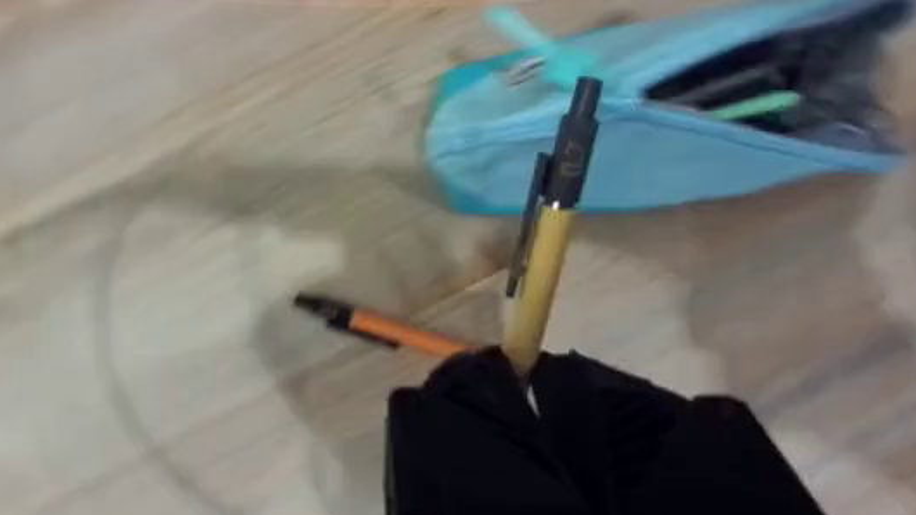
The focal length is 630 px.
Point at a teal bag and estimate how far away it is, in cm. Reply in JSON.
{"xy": [680, 154], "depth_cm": 29.8}
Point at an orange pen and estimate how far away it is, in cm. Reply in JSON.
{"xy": [353, 320], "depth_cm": 35.4}
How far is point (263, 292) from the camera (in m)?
0.35
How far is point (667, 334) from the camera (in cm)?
38.0
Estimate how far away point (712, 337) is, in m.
0.38
